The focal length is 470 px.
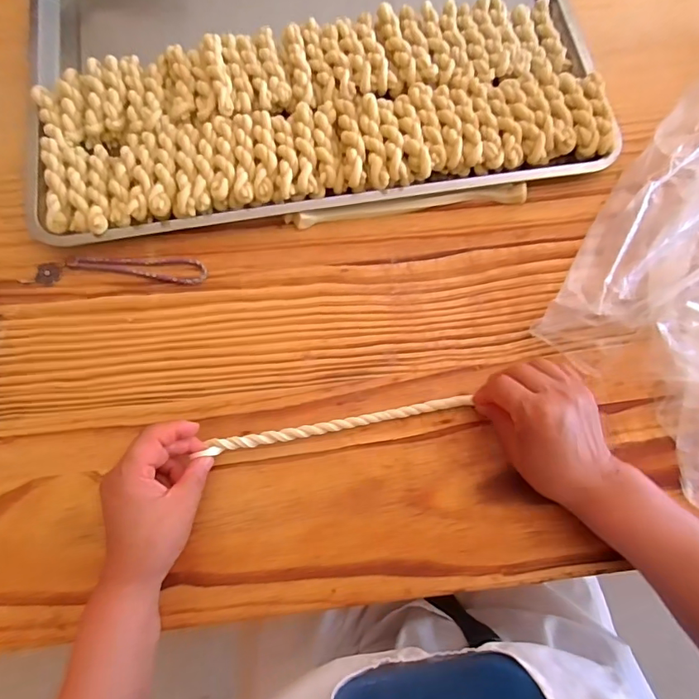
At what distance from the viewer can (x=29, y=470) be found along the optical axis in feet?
1.216

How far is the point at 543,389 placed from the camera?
352 millimetres

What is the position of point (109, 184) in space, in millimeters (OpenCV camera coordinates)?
(-222, -144, 458)

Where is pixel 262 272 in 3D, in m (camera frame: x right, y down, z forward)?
(-0.082, -0.065, 0.451)

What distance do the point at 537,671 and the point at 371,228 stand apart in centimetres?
37.9

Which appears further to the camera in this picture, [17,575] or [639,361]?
[639,361]

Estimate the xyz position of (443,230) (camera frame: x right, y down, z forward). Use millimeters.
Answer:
(85, -103, 468)

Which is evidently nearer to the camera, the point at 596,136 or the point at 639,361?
the point at 639,361

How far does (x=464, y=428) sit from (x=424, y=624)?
18.4 centimetres

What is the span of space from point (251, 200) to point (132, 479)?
0.932 ft

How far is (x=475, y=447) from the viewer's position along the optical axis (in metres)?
0.393

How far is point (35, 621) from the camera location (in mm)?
323

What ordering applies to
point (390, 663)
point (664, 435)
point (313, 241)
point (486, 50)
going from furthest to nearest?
point (486, 50)
point (313, 241)
point (664, 435)
point (390, 663)

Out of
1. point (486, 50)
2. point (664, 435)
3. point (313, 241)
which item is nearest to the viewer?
point (664, 435)

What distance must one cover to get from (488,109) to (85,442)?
476 millimetres

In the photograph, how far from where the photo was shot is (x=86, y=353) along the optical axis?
41.7 centimetres

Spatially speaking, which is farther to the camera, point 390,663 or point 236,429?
point 236,429

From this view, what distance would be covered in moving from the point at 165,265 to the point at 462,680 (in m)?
0.409

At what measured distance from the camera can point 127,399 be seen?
15.74 inches

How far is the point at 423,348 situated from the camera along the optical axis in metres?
0.431

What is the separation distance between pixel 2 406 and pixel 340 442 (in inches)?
11.49

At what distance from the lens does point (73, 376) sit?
40.7 cm

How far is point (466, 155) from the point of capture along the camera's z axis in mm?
483
